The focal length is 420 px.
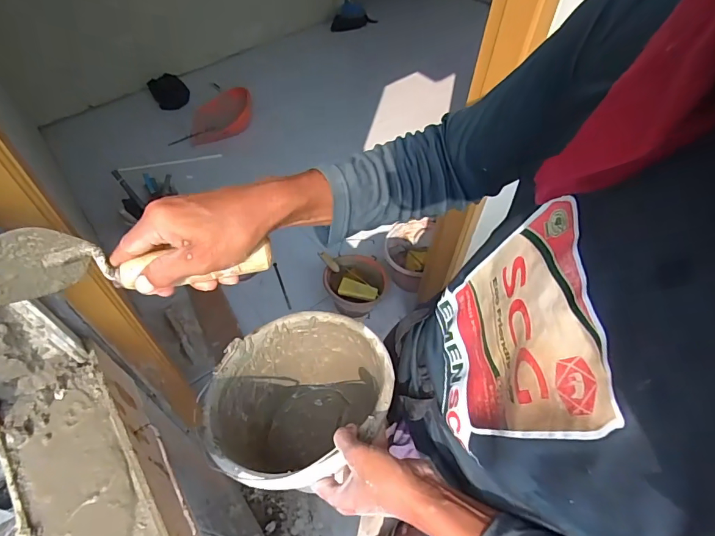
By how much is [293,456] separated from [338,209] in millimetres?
405

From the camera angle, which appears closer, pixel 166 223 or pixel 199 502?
pixel 166 223

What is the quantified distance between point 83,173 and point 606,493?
2.388 m

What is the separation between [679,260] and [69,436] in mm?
523

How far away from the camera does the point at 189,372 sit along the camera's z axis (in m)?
1.510

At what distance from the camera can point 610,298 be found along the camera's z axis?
8.73 inches

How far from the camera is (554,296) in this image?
0.258 metres

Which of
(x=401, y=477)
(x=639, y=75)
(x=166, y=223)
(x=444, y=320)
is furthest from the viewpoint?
(x=444, y=320)

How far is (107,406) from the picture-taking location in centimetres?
44.2

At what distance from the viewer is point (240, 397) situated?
61.9cm

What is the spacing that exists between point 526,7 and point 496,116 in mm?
490

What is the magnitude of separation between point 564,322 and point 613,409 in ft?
0.163

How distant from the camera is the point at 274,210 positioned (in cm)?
34.3

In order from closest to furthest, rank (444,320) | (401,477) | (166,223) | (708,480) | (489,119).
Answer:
(708,480) → (166,223) → (489,119) → (401,477) → (444,320)

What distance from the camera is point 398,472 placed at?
412 mm

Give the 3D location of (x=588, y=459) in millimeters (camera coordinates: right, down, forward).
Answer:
(121, 102, 239)

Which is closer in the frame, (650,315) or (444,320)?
(650,315)

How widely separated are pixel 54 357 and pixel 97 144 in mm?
2053

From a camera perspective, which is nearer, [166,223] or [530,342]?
[530,342]

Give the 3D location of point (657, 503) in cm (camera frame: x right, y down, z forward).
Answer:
(13.9, 11.1, 21.5)

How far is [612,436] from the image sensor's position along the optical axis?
221mm

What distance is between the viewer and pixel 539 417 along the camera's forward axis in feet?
0.895

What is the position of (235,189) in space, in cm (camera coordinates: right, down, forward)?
(-10.3, -6.6, 34.7)
